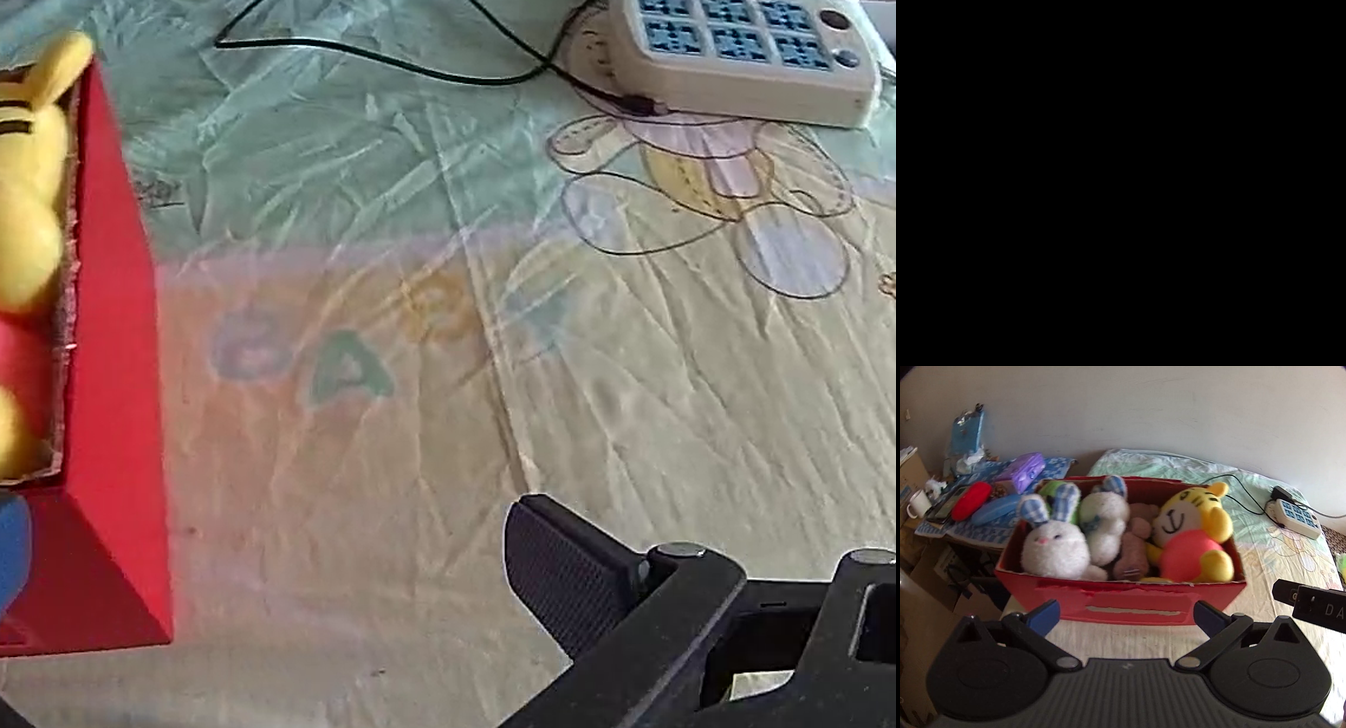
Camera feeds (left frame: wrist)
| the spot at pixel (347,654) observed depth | 30.6 centimeters |
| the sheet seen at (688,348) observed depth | 39.1 centimeters |
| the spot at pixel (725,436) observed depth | 36.6 centimeters |
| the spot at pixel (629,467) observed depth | 35.5 centimeters |
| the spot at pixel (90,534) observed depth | 22.0 centimeters |
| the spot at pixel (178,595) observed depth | 31.4 centimeters |
